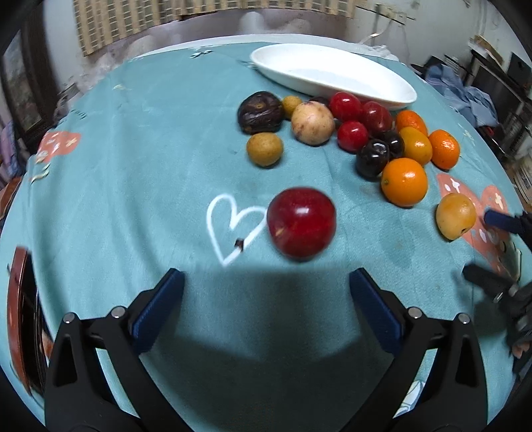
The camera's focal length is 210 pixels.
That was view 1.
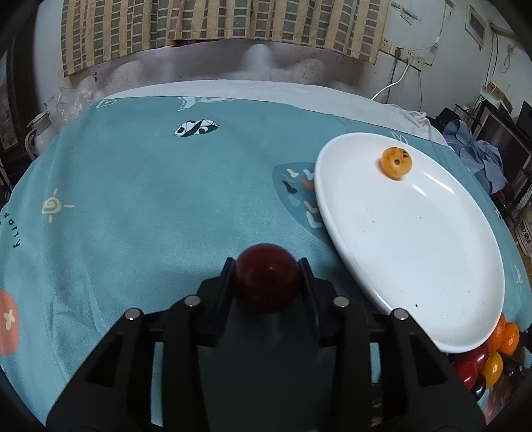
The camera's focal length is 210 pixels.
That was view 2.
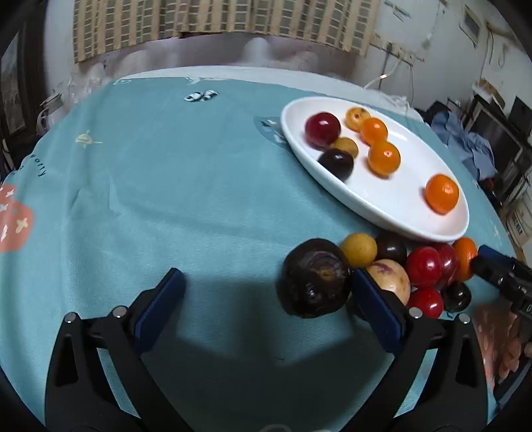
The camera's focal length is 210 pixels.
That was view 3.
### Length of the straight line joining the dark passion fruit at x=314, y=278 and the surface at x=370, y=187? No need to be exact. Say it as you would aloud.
thirteen centimetres

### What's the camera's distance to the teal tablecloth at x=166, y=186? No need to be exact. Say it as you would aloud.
fifteen centimetres

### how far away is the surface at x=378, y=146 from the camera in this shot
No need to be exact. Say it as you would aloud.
eighteen centimetres

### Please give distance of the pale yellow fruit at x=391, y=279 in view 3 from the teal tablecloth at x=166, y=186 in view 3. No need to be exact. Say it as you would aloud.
seventeen centimetres

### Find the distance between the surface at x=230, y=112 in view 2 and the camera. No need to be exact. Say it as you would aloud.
twenty-six centimetres

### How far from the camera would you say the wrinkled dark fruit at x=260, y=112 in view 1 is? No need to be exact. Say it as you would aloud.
sixteen centimetres

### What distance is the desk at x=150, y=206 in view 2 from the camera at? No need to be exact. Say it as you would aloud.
fourteen centimetres

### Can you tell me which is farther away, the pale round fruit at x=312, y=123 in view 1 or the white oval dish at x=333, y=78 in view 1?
the white oval dish

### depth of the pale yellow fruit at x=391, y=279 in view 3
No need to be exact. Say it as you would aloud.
ten centimetres

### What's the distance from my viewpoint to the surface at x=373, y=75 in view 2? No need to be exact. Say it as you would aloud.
seventy-four centimetres

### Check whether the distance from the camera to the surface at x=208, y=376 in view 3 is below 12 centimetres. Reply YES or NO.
YES

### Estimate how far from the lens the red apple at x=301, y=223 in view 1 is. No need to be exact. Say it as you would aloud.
nine centimetres

